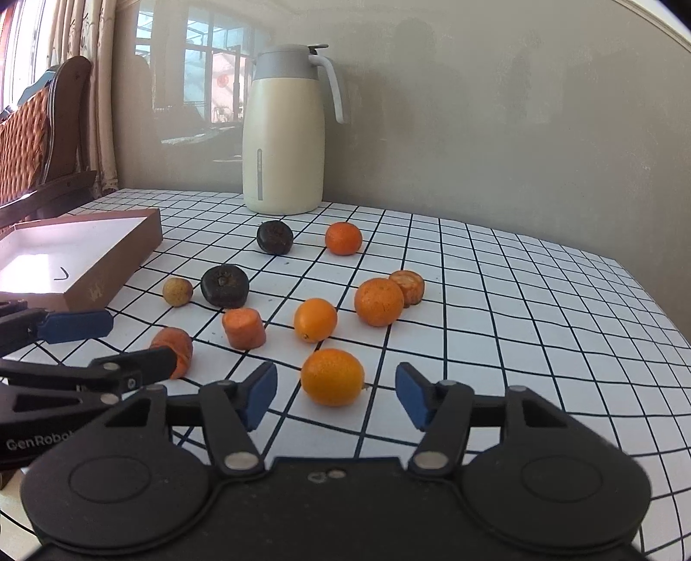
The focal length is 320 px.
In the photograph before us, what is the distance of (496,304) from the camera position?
29.9 cm

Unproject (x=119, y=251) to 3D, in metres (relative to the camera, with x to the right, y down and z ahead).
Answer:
(-0.223, -0.042, 0.273)

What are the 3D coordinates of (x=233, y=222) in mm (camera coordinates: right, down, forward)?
(-153, -103, 449)

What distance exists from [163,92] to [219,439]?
0.789 meters

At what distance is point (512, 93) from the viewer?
403mm

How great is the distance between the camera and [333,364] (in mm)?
179

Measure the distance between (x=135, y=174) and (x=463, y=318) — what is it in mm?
824

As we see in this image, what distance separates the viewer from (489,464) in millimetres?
52

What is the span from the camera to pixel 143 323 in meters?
0.239

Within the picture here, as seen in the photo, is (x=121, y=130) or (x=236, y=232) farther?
(x=121, y=130)

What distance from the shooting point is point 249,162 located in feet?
1.469

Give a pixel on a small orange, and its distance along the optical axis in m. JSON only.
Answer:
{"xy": [331, 376], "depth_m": 0.176}

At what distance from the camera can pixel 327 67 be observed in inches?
14.76

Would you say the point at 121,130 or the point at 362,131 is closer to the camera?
the point at 362,131

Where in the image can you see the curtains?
[93, 78]

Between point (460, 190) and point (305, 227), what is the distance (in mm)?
281

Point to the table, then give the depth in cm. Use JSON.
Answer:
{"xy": [518, 302], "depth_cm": 30.4}

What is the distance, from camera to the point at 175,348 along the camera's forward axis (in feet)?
0.610

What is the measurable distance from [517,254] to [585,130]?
0.288m

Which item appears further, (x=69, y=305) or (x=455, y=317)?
(x=455, y=317)

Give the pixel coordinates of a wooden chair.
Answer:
(48, 143)
